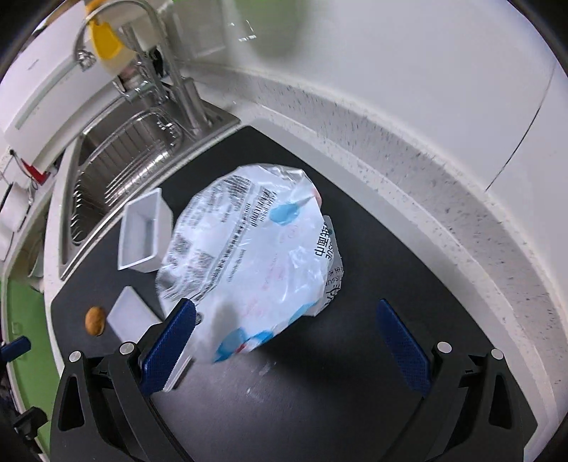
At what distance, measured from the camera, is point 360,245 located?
0.185 metres

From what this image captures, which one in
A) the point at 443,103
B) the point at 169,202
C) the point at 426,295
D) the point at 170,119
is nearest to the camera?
the point at 443,103

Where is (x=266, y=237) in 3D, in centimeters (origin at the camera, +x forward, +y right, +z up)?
(15.2, -1.3, 0.2)

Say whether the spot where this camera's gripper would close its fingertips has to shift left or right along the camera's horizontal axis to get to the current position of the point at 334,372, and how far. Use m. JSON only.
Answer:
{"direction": "right", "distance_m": 0.037}

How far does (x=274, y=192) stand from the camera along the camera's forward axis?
0.150 metres

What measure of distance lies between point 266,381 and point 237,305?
2.93 inches

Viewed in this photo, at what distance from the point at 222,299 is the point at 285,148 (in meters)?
0.193

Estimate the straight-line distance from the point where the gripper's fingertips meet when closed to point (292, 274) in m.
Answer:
0.017

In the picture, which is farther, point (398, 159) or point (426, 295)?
point (398, 159)

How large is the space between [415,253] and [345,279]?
0.237ft

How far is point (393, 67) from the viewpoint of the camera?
0.395ft

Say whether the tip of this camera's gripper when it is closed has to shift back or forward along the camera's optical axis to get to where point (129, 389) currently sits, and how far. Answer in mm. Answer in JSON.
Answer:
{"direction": "back", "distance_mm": 86}

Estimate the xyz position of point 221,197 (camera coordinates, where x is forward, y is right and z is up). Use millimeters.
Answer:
(165, -50, 34)

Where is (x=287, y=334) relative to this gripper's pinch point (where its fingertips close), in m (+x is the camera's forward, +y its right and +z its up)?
(0.031, 0.000, -0.037)

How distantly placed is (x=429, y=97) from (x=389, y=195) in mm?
110

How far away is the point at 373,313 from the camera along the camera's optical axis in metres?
0.159

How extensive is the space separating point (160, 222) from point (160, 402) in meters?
0.175

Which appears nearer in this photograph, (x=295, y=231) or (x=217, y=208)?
(x=295, y=231)

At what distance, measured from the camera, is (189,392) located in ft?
0.470

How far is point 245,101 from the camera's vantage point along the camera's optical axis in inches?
12.55

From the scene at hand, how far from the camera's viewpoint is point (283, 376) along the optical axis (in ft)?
0.479

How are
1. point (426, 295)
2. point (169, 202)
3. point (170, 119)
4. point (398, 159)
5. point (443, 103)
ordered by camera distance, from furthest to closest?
point (170, 119)
point (169, 202)
point (398, 159)
point (426, 295)
point (443, 103)

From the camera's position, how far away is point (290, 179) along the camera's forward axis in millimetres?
149

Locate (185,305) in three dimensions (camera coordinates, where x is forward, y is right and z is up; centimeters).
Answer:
(9.7, -4.9, -3.2)

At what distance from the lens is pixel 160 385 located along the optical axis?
63mm

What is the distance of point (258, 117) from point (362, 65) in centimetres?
18.5

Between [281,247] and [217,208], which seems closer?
[281,247]
